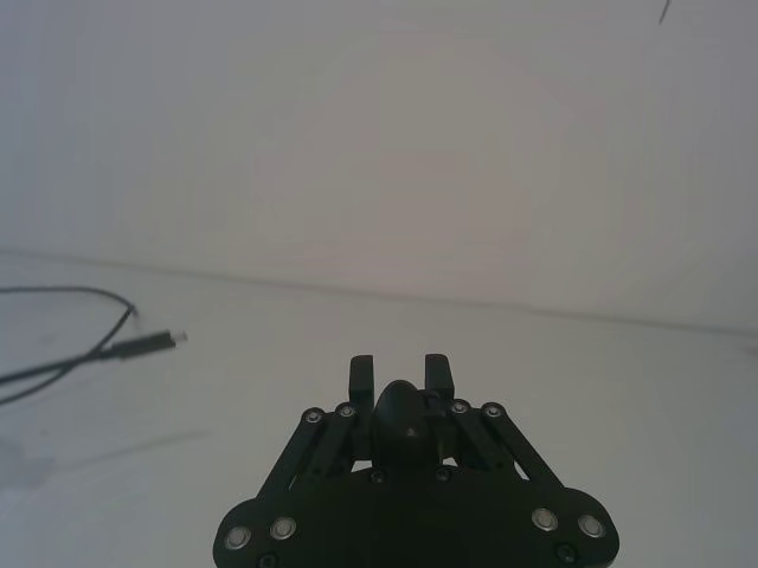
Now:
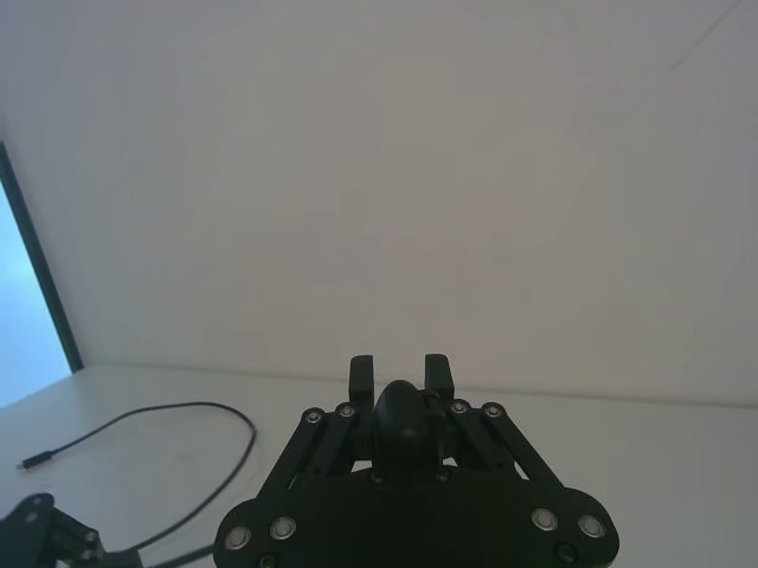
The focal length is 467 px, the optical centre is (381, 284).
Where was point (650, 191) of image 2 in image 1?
[552, 104]
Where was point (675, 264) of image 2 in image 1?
[565, 181]
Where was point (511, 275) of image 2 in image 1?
[414, 178]
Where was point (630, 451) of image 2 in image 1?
[501, 348]
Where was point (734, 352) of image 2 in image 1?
[604, 270]
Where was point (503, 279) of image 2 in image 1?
[407, 183]
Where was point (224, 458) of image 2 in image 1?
[102, 338]
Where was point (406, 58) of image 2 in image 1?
out of view
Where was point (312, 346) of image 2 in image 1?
[210, 240]
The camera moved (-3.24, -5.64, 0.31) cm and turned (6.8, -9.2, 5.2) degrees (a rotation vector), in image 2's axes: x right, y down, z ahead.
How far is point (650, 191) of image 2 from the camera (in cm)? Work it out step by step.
Same point in image 1: (552, 104)
Lens distortion: small
Without the rotation = (552, 104) rotated by (-6.8, 9.2, -5.2) degrees = (618, 136)
Shift in y = 136 - 191 = -55 px
Pixels from centre = 136 - 284 = -148 px
Depth = (focal length * move down - pixels from centre * move ahead) / shift = (467 * (-5.64) - (-148) * 0.31) / (-55) = (-2633.88 - (-45.88)) / (-55) = -2588 / (-55) = 47.1 cm
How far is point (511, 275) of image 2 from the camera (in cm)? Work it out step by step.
Same point in image 1: (414, 178)
Lens distortion: small
Without the rotation = (414, 178) rotated by (-6.8, 9.2, -5.2) degrees = (482, 227)
Shift in y = 227 - 275 = -48 px
Pixels from centre = 227 - 284 = -57 px
Depth = (focal length * move down - pixels from centre * move ahead) / shift = (467 * (-5.64) - (-57) * 0.31) / (-48) = (-2633.88 - (-17.67)) / (-48) = -2616.21 / (-48) = 54.5 cm
